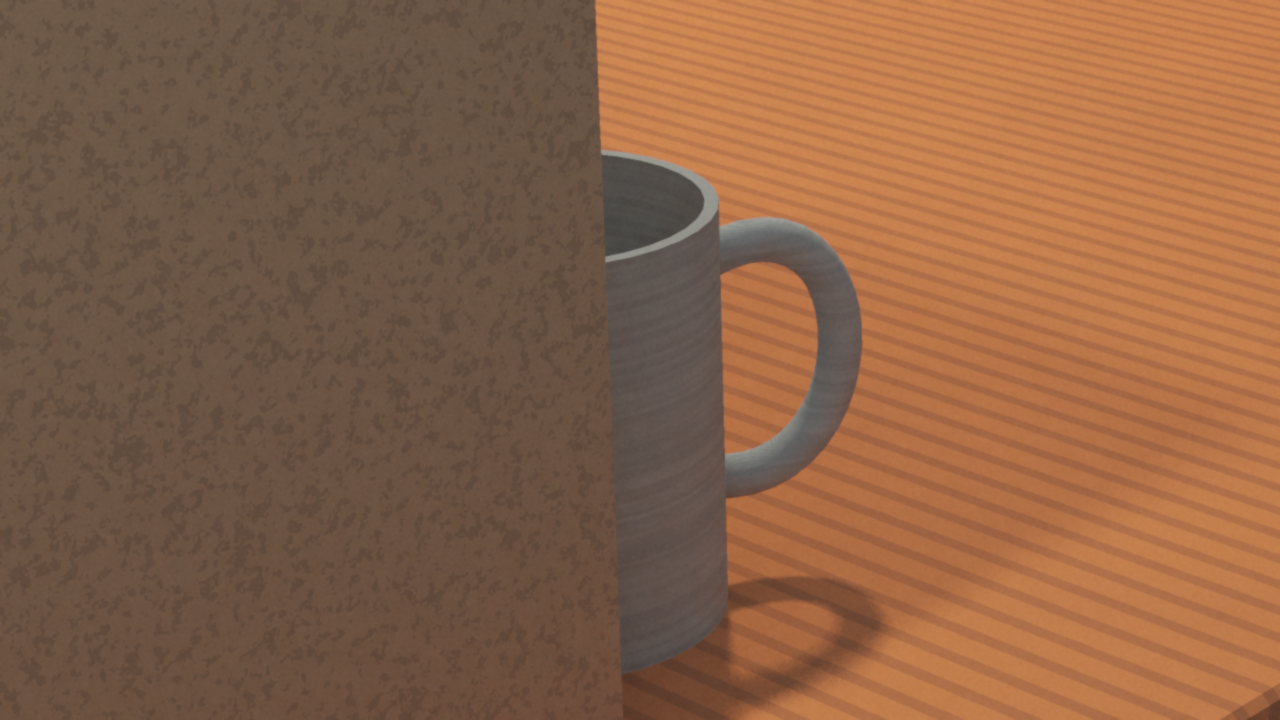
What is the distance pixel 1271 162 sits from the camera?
95.4 centimetres

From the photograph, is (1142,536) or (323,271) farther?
(1142,536)

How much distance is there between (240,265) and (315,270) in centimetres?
1.5

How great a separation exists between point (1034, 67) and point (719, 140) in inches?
5.06

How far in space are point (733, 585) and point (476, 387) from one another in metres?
0.151

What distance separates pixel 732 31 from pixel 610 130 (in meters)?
0.118

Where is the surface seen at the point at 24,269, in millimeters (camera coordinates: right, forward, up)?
(-98, 494, 14)

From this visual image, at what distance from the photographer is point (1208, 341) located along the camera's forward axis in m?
0.820

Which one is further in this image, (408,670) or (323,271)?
(408,670)

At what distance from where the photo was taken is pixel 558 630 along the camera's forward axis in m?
0.590

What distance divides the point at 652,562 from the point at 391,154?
149mm

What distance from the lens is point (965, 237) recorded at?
2.954 feet

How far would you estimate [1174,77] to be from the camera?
40.86 inches

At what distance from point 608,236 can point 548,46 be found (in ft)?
0.482

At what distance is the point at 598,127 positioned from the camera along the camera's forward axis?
1.843 ft

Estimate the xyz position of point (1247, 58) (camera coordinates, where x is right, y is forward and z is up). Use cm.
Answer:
(20.7, 105.5, 10.3)

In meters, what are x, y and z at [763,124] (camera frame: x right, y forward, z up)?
(0.040, 1.005, 0.076)

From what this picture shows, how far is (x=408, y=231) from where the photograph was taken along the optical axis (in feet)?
1.775

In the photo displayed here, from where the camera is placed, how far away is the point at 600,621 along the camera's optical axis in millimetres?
597

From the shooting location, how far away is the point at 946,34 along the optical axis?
1.093 metres

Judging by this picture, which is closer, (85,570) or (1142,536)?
(85,570)

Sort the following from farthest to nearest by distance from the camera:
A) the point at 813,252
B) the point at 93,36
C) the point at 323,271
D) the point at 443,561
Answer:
the point at 813,252, the point at 443,561, the point at 323,271, the point at 93,36

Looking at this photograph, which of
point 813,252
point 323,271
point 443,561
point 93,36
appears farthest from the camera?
point 813,252
